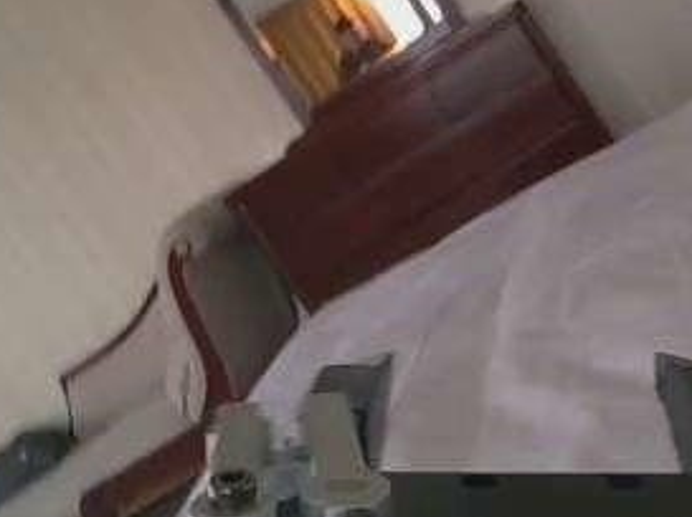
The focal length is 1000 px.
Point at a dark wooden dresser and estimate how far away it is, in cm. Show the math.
Location: (472, 115)
Edges: (259, 237), (561, 66)
Span in pixels = sqrt((561 - 259)^2 + (237 - 66)^2) = 347 px
Actual span ≈ 112.5 cm
Depth = focal length * actual span / span in pixels = 1000 * 112.5 / 347 = 324.2 cm
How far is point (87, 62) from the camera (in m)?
3.65
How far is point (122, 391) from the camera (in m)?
3.74
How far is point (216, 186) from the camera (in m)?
3.70
